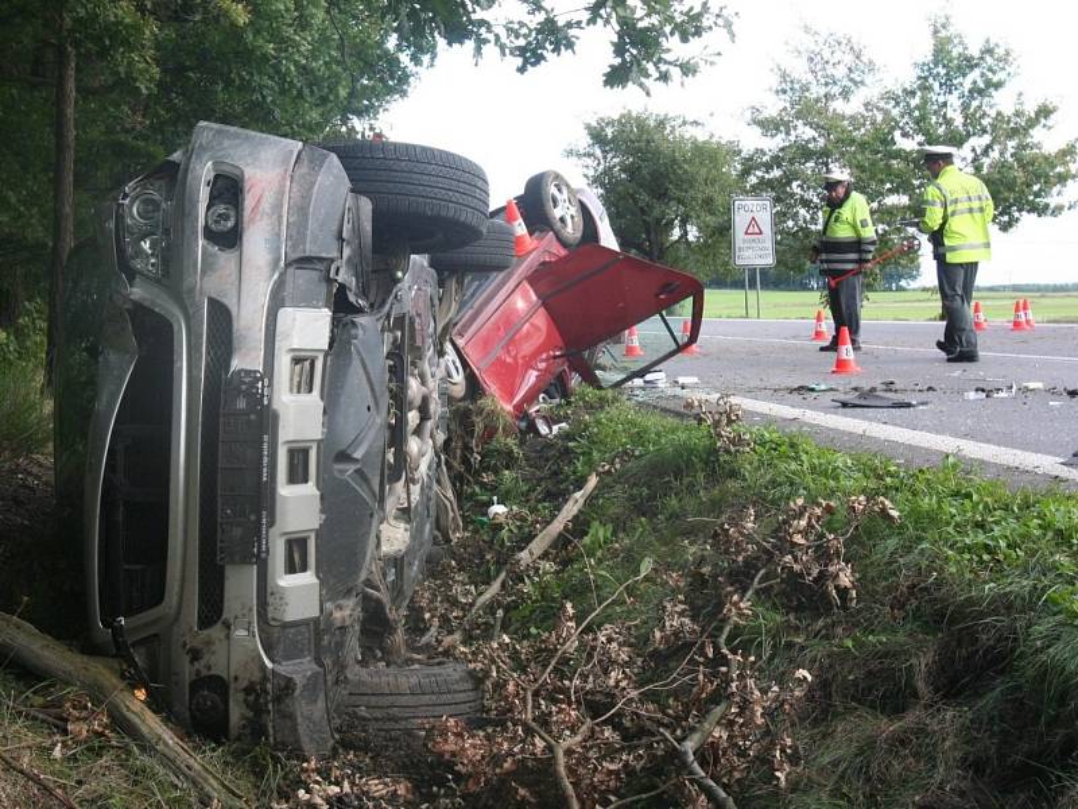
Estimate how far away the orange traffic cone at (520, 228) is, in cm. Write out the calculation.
Endpoints: (510, 199), (526, 254)
Actual size ~ 30.5 cm
Size in the image = sqrt((526 - 510)**2 + (254 - 199)**2) = 57 px
Focal length ~ 1230 px
Distance from the camera = focal length * actual size / size in the image = 1230 * 30.5 / 57 = 658.2 cm
